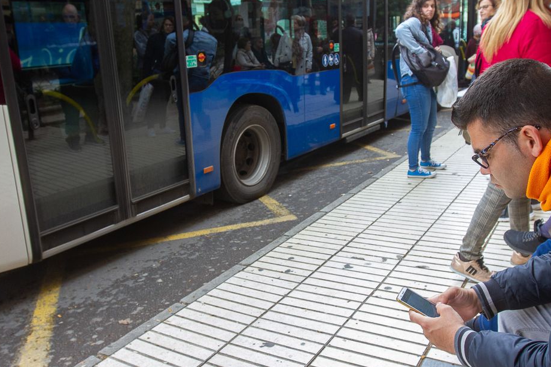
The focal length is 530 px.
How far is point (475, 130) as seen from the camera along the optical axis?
1.57 meters

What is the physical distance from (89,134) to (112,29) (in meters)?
0.81

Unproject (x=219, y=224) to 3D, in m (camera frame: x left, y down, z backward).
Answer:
(0.55, 0.40, -5.21)

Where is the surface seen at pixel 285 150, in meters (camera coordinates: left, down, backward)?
(-0.12, -0.39, -6.27)

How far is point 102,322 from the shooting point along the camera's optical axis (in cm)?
349

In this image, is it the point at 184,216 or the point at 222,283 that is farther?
the point at 184,216

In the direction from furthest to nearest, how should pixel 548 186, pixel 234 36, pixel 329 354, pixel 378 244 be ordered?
pixel 234 36 → pixel 378 244 → pixel 329 354 → pixel 548 186

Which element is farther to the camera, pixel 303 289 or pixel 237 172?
pixel 237 172

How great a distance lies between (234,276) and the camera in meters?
3.86

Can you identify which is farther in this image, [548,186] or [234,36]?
[234,36]

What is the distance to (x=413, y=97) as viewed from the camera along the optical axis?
574cm

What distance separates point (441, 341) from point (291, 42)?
474 centimetres

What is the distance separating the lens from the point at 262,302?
345 centimetres

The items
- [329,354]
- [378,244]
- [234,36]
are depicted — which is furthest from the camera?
[234,36]

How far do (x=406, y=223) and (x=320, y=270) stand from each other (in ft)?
3.96

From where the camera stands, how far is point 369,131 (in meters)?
8.13

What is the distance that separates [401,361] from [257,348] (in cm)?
78

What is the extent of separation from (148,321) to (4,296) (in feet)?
4.41

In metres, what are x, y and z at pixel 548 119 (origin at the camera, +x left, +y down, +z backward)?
(-0.77, -0.18, -1.44)

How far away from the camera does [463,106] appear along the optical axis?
1.60 m

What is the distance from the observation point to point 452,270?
363cm

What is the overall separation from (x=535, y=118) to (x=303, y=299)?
226 cm

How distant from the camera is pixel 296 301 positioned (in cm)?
341
